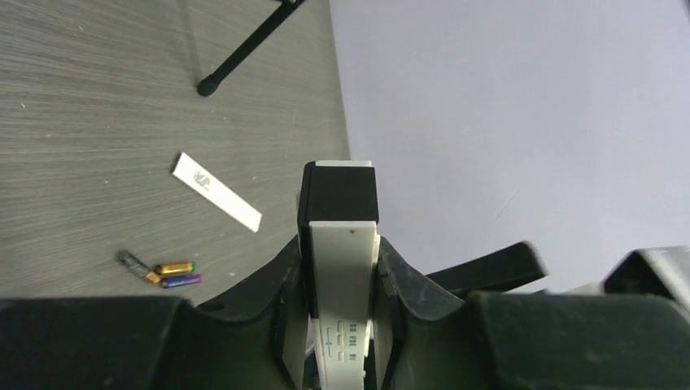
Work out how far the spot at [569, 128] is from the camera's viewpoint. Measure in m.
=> 0.696 m
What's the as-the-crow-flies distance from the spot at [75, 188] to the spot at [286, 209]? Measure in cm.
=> 31.3 cm
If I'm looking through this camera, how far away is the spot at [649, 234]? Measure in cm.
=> 67.1 cm
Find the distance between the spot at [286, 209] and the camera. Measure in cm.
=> 56.8 cm
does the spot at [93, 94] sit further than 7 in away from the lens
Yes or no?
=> yes
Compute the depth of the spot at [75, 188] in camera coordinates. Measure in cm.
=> 28.3 cm
